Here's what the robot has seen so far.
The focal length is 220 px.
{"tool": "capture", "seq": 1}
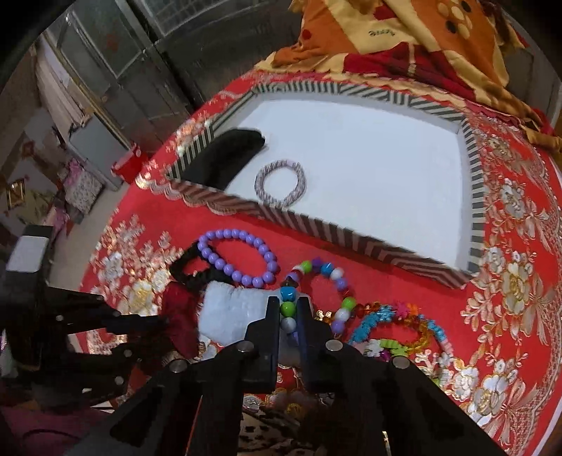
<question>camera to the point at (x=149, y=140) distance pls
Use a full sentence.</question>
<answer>The distance from the camera to the point at (x=149, y=140) comes out to 63.7 inches.</answer>
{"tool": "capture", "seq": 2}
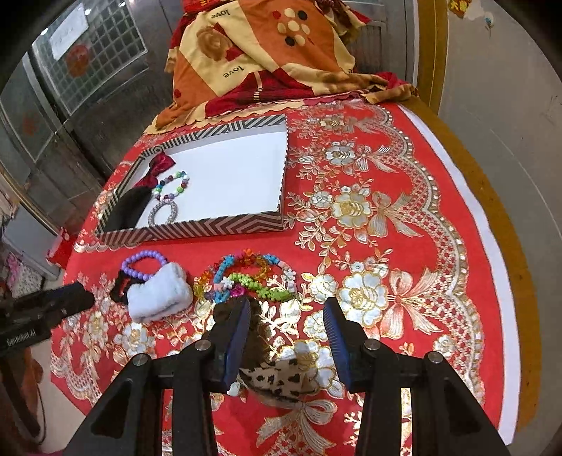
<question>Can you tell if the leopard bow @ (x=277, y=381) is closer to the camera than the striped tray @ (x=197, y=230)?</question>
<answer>yep</answer>
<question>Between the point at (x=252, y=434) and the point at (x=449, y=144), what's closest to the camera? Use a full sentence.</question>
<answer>Between the point at (x=252, y=434) and the point at (x=449, y=144), the one more in the foreground is the point at (x=252, y=434).</answer>
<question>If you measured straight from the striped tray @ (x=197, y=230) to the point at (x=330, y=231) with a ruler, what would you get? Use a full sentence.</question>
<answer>The striped tray @ (x=197, y=230) and the point at (x=330, y=231) sit about 6.1 inches from each other.</answer>
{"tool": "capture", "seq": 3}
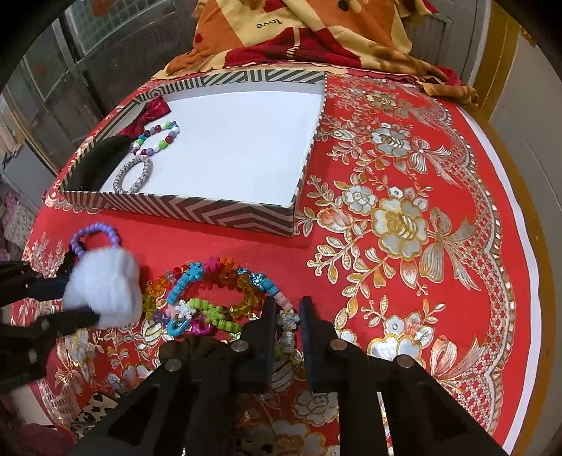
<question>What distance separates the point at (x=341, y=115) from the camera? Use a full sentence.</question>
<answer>The camera is separated from the point at (x=341, y=115) by 8.4 inches.</answer>
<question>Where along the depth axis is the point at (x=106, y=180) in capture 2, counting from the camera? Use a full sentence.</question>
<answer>The estimated depth of the point at (x=106, y=180) in capture 2 from the camera is 38.1 inches.</answer>
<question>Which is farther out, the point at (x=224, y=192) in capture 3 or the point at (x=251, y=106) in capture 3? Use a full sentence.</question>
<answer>Comparing the point at (x=224, y=192) in capture 3 with the point at (x=251, y=106) in capture 3, the object at greater depth is the point at (x=251, y=106) in capture 3.</answer>
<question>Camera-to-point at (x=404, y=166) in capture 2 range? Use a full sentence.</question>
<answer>Relative to the camera, the point at (x=404, y=166) in capture 2 sits at a depth of 10.5 inches.</answer>
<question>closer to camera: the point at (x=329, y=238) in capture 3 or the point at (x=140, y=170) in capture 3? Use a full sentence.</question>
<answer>The point at (x=329, y=238) in capture 3 and the point at (x=140, y=170) in capture 3 differ in depth, and the closer of them is the point at (x=329, y=238) in capture 3.</answer>
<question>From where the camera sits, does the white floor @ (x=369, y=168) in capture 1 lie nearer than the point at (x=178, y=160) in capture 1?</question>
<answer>yep</answer>
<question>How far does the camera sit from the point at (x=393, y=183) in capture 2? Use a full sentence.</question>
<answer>Measured from the camera, the point at (x=393, y=183) in capture 2 is 10.0 inches away.</answer>
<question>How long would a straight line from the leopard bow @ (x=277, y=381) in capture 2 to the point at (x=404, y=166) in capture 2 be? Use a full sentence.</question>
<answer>The distance separating the leopard bow @ (x=277, y=381) in capture 2 and the point at (x=404, y=166) in capture 2 is roughly 12.3 inches.</answer>
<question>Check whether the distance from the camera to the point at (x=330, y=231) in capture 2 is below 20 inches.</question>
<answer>yep</answer>
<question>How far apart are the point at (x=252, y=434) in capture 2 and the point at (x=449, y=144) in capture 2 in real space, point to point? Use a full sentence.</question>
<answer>The 3D distance between the point at (x=252, y=434) in capture 2 and the point at (x=449, y=144) in capture 2 comes to 20.1 inches.</answer>
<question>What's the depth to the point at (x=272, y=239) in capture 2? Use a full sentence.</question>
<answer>Along the camera's viewing axis, the point at (x=272, y=239) in capture 2 is 9.5 inches out.</answer>
